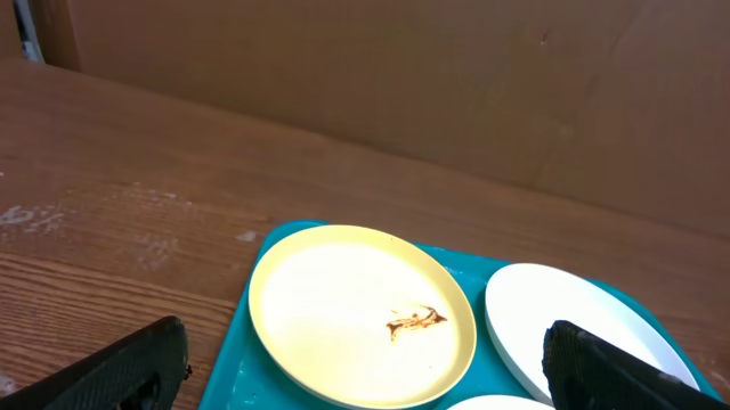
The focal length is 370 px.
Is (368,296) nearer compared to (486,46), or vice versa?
(368,296)

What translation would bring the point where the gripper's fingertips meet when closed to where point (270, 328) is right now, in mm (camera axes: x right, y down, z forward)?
(-69, 57, 177)

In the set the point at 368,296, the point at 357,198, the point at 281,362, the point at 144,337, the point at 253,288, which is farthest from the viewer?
the point at 357,198

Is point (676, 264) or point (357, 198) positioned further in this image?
point (676, 264)

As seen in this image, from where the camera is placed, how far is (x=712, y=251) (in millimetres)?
620

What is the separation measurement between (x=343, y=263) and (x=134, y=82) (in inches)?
20.44

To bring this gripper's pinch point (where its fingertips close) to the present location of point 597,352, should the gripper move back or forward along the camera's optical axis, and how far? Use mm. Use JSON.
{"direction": "back", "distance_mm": 20}

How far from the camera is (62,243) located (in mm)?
299

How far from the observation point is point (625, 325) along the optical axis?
0.37m

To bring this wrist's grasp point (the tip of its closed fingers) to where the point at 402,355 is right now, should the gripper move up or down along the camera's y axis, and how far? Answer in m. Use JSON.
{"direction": "down", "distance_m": 0.082}

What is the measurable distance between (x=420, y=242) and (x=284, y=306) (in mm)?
189

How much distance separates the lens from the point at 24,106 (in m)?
0.46

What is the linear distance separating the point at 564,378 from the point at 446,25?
522 millimetres

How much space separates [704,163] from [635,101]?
0.17 meters

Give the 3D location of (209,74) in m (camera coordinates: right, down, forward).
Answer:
(-0.252, -0.211, 0.590)

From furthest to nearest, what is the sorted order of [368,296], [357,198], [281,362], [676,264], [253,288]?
[676,264] > [357,198] > [368,296] > [253,288] > [281,362]

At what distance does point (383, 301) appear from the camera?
326mm

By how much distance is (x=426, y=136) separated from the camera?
1.991 ft

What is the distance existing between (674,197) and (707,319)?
26.8cm

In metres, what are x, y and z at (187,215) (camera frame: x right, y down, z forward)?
(-0.177, 0.010, 0.366)

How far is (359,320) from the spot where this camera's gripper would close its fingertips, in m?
0.22

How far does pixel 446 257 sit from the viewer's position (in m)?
0.40

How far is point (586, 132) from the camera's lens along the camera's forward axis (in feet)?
1.90

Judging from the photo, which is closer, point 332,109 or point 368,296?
point 368,296

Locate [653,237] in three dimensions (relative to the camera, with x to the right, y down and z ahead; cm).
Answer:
(47.1, 5.2, 60.3)

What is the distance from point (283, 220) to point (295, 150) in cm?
17.1

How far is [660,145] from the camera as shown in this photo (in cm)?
58.2
